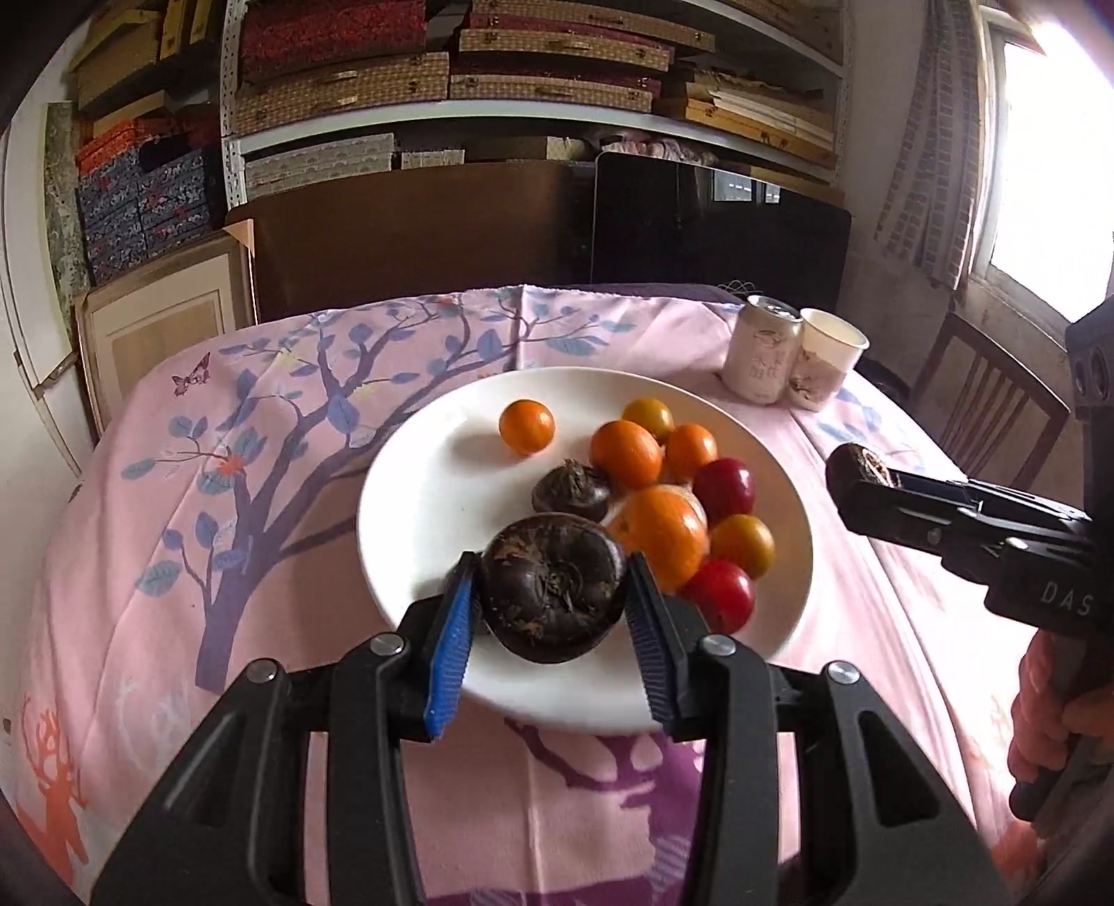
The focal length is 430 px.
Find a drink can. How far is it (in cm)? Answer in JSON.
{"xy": [764, 347], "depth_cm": 33.4}
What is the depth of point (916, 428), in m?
0.344
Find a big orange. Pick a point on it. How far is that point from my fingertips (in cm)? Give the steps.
Where the fingertips would meet: at (550, 571), depth ≈ 13.1 cm
Big orange: at (659, 523), depth ≈ 17.2 cm
Forward = object depth − fingertip depth = 17.2 − 13.1 = 4.1 cm
Right of the fingertips ≈ 4.5 cm
Down from the fingertips ≈ -0.8 cm
Straight-line distance = √(forward² + right² + down²) = √(4.1² + 4.5² + (-0.8)²) = 6.1 cm
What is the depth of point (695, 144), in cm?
102.0
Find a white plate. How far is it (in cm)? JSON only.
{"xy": [443, 486], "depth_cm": 25.5}
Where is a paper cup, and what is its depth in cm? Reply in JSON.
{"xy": [833, 344], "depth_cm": 31.2}
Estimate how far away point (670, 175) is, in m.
0.890
